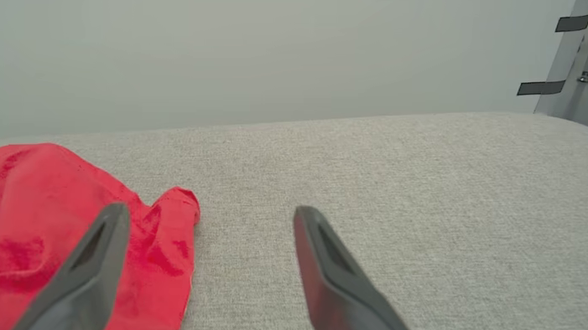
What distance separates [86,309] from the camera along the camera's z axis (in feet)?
0.24

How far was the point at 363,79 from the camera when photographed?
65.4cm

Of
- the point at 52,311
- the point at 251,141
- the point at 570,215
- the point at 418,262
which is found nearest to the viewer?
the point at 52,311

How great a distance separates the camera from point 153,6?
545 mm

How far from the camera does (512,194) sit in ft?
1.05

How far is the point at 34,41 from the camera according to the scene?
1.777 ft

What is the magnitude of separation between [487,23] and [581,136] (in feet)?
0.89

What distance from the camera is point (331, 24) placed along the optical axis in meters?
0.60

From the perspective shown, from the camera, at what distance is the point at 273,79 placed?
0.63 meters

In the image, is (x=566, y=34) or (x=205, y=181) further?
(x=566, y=34)

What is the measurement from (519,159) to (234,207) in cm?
23.3

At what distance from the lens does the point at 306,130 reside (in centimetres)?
41.0

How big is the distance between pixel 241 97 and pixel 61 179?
0.45m

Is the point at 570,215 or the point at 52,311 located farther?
the point at 570,215

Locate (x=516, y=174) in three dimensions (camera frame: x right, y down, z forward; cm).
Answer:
(16.0, 0.8, 34.6)

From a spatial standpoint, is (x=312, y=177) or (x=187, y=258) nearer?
(x=187, y=258)

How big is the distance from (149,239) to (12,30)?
0.50 meters

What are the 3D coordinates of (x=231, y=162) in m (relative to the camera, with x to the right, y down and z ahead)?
(-0.051, -0.002, 0.338)

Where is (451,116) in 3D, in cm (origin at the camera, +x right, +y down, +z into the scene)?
(15.1, -4.7, 45.3)

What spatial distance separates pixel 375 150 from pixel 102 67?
1.412 feet

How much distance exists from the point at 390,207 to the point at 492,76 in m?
0.47

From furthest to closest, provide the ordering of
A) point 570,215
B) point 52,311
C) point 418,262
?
point 570,215 > point 418,262 > point 52,311

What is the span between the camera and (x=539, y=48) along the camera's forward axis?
667 millimetres
